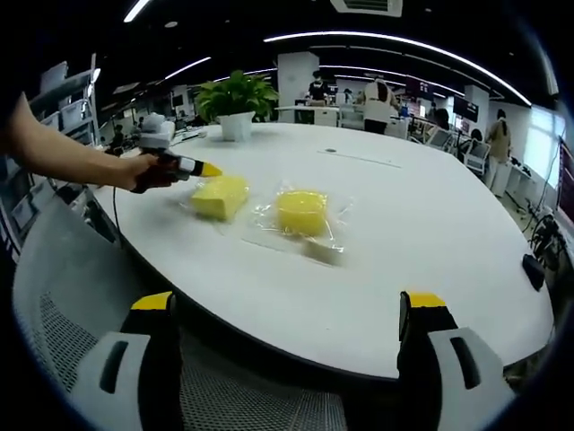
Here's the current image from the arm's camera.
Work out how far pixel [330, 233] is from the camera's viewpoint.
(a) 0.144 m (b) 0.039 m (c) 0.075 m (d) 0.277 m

(d)

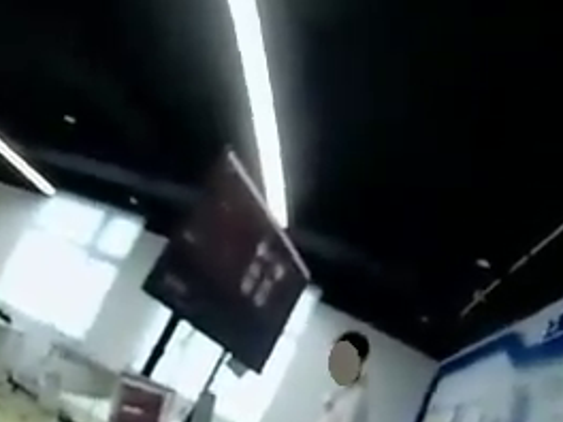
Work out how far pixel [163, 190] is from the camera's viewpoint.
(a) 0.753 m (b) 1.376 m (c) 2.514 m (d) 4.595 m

(d)

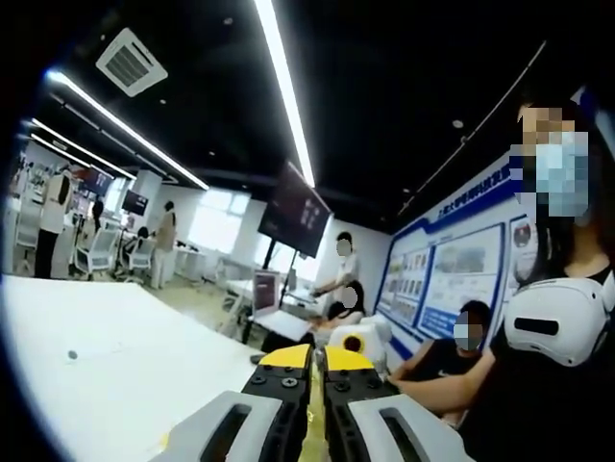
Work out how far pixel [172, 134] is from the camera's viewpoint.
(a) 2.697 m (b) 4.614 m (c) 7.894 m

(a)

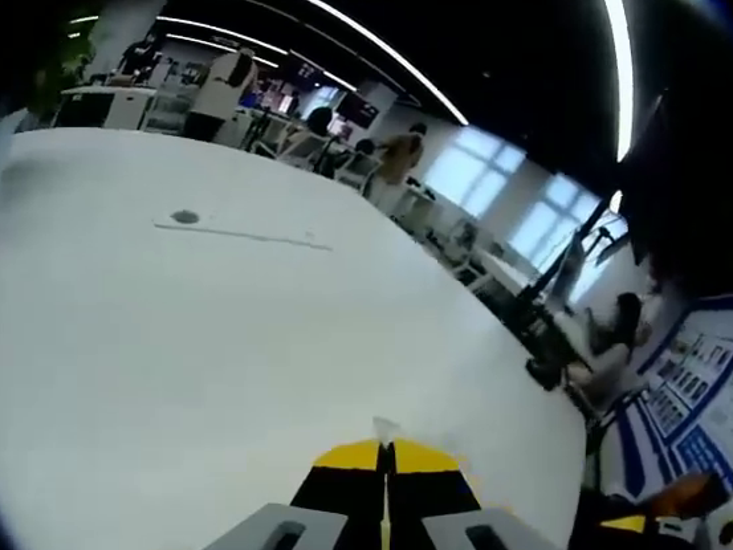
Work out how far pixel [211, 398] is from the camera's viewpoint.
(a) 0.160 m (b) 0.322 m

(a)

